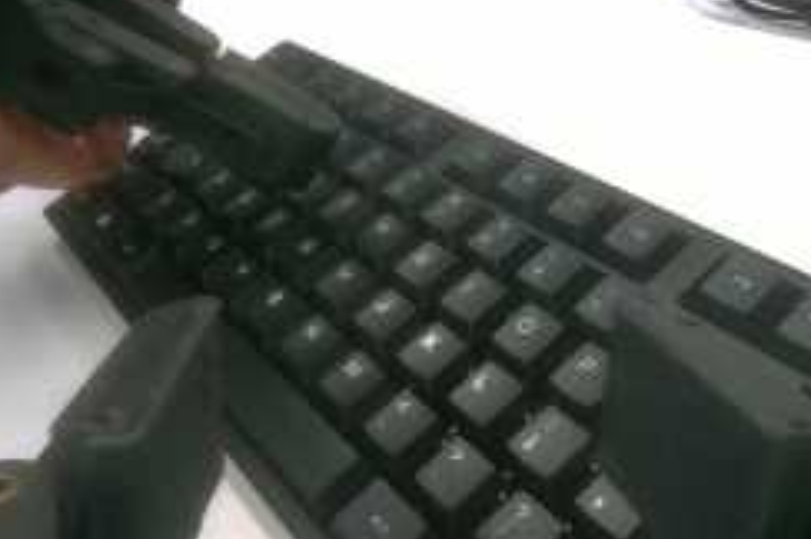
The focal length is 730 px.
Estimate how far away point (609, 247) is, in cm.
18.6
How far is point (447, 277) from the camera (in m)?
0.20
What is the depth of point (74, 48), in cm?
17.6
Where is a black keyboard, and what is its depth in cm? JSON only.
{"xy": [420, 284], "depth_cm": 19.7}
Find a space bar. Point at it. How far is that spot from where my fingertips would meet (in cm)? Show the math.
Where the fingertips would meet: at (405, 341), depth ≈ 11.2 cm
Space bar: at (320, 470), depth ≈ 17.0 cm
Ahead = object depth - fingertip depth = 17.0 - 11.2 = 5.8 cm
Right of the fingertips ≈ -1.5 cm
Down from the fingertips ≈ 3.4 cm
Total distance = sqrt(ahead^2 + right^2 + down^2) = sqrt(5.8^2 + (-1.5)^2 + 3.4^2) = 6.9 cm
